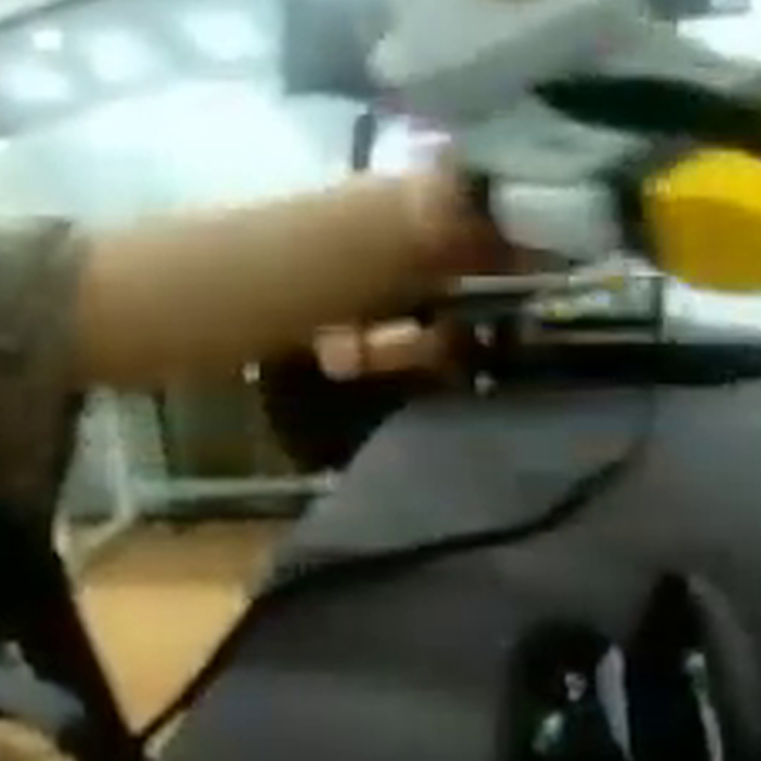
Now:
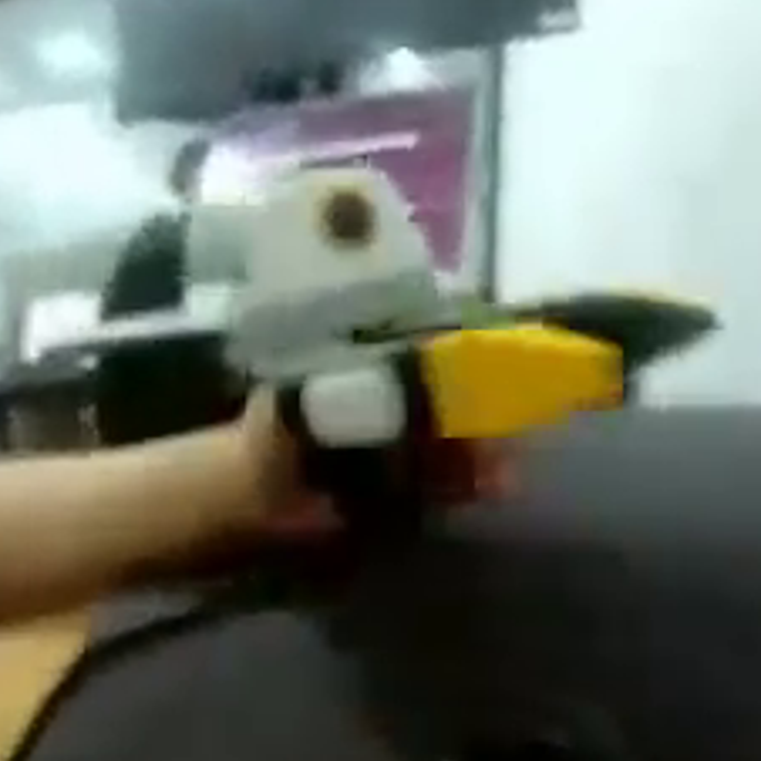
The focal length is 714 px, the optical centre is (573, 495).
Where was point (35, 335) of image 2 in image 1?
hidden
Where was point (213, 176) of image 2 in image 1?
[382, 152]
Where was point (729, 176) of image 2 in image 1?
out of view
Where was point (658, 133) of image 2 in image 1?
out of view
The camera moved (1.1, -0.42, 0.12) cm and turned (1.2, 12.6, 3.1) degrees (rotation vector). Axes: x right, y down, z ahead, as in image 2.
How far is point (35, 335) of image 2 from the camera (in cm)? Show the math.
Match in image 1: hidden, so can't triangulate
Depth ~ 183.0 cm
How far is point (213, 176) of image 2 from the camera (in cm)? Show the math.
Match in image 1: (382, 152)
Lens distortion: too large to triangulate
Depth ~ 72.2 cm
